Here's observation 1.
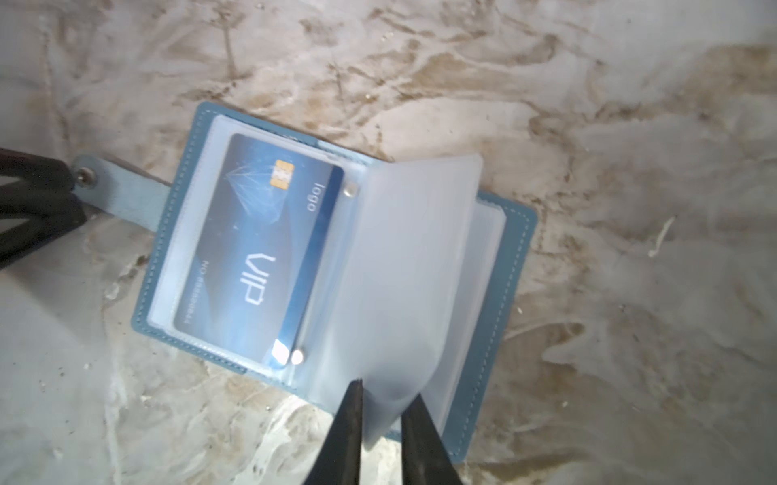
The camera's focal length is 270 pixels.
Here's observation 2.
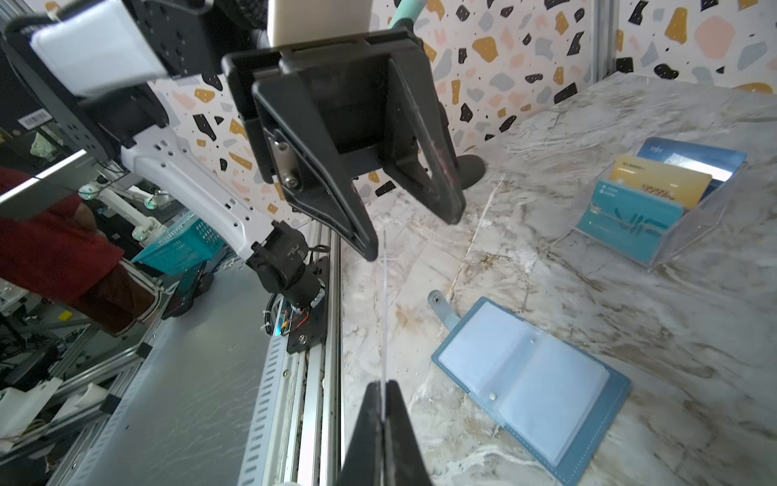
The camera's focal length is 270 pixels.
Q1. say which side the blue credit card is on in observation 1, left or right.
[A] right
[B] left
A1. B

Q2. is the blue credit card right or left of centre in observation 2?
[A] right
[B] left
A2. A

